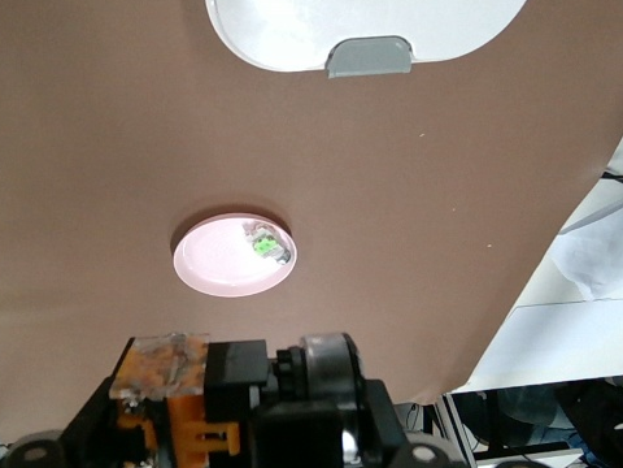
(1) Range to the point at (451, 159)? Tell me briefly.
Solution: 693 mm or so.
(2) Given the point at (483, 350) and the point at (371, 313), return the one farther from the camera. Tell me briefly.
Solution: The point at (483, 350) is farther.
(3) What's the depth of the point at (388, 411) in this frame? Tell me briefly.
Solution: 137 mm.
